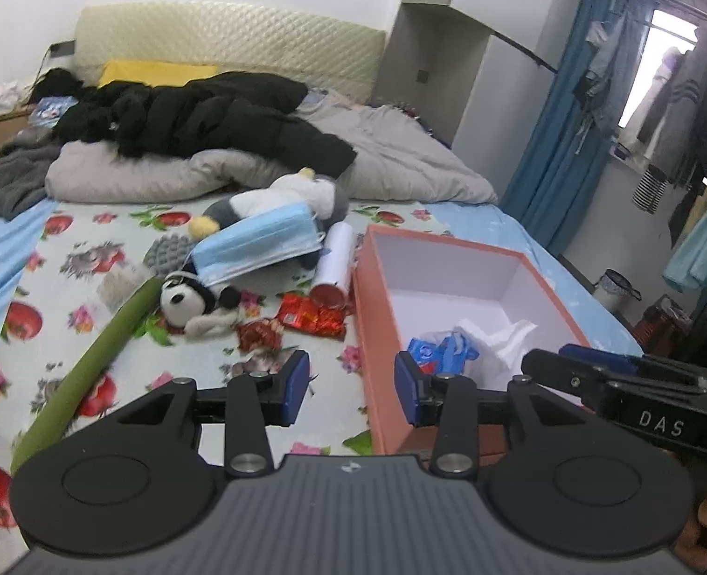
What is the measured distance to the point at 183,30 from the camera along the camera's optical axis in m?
1.30

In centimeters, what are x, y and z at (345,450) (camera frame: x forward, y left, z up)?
(35.7, 0.8, -18.0)

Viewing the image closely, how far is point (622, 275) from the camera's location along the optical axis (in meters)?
1.85

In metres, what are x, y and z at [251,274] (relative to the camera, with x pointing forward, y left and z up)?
(0.555, 0.167, 0.021)

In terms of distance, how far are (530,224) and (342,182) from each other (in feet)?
6.51

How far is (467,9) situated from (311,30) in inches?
34.79

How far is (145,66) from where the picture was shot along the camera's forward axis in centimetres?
127.1

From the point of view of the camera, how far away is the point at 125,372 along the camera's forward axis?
0.35 meters

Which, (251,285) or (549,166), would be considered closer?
(251,285)

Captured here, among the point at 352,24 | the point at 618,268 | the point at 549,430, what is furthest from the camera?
the point at 618,268

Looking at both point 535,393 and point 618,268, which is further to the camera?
point 618,268

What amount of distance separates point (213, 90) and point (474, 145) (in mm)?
1768

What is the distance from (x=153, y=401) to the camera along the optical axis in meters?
0.08

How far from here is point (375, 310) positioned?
0.43 metres

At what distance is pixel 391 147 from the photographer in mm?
1086

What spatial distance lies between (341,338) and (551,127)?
2448 mm

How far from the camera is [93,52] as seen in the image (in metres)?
1.12

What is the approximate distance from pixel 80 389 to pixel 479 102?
225.1 cm

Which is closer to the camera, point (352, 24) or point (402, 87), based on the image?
point (352, 24)

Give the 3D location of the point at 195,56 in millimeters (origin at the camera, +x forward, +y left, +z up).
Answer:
(1428, 851, 1231)

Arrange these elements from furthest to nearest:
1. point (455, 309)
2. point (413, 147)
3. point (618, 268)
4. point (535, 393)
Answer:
1. point (618, 268)
2. point (413, 147)
3. point (455, 309)
4. point (535, 393)

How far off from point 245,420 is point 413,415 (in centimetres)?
5.3

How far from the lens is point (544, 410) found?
0.08 meters
